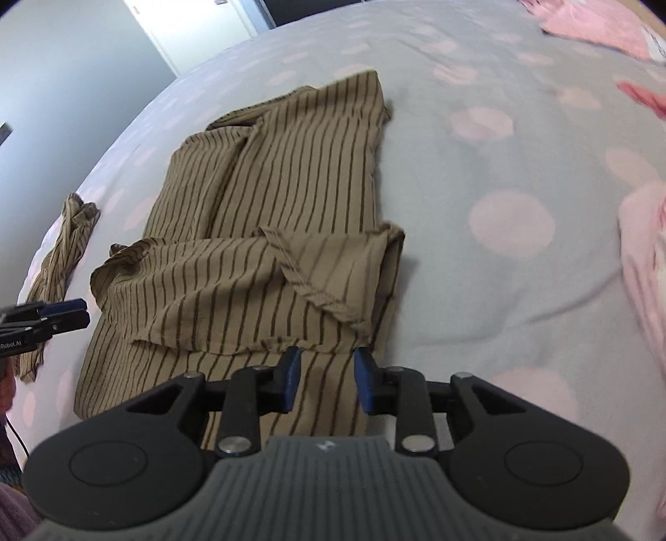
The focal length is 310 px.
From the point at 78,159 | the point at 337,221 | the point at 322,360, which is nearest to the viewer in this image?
the point at 322,360

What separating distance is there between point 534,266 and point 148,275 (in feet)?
1.058

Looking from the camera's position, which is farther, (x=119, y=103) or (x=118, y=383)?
(x=119, y=103)

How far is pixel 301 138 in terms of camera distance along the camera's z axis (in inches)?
12.56

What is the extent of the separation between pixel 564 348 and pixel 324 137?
0.966ft

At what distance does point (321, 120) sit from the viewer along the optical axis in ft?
1.081

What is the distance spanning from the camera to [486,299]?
196 millimetres

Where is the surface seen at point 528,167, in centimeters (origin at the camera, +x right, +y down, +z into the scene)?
(19.0, -10.9, 24.6)

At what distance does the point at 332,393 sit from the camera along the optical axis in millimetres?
176

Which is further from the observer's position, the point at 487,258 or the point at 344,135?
the point at 344,135

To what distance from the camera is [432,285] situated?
21.6cm

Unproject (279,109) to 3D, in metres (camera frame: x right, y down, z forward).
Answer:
(-0.067, -0.213, 0.344)

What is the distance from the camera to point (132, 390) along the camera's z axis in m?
0.217

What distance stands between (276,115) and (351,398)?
1.091ft

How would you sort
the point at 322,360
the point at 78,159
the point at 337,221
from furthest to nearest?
the point at 78,159 > the point at 337,221 > the point at 322,360

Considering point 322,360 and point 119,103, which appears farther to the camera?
point 119,103

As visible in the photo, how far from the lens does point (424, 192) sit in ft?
0.876

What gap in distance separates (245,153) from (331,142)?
0.100 metres

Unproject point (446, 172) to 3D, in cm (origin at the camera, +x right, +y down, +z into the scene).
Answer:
(10.8, -10.3, 27.2)

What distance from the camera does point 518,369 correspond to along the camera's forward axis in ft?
0.530

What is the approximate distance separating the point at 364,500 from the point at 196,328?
0.670 feet

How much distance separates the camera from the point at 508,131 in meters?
0.279

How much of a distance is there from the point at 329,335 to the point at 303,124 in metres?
0.261
